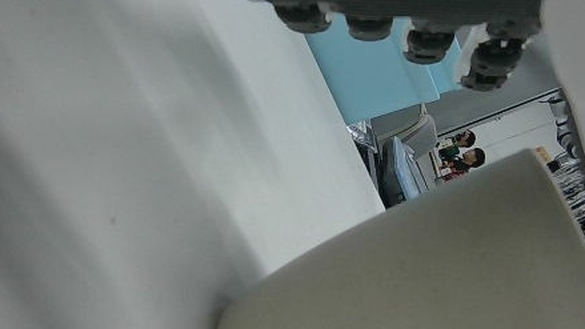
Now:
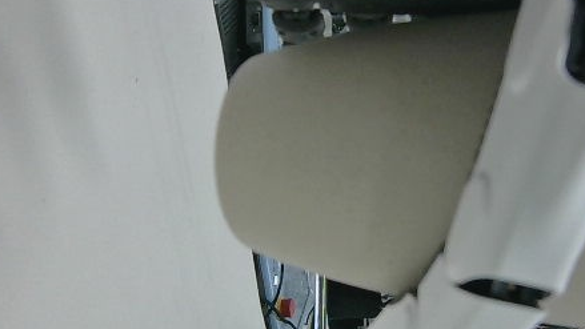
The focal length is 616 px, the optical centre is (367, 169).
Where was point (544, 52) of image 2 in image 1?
moved
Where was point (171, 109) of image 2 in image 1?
out of view
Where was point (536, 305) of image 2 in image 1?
on the gripper
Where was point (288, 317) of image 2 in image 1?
out of view
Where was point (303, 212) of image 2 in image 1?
out of view
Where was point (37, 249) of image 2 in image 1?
out of view
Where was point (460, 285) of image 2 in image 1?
on the gripper
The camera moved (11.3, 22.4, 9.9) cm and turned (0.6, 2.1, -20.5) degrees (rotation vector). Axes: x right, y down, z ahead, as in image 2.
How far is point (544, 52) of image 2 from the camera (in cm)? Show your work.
Match in image 1: it moved, so can't triangulate
Estimated depth ≈ 8.0 cm
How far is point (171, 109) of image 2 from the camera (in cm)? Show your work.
Match in image 1: out of view, so can't triangulate
Estimated depth ≈ 43.9 cm
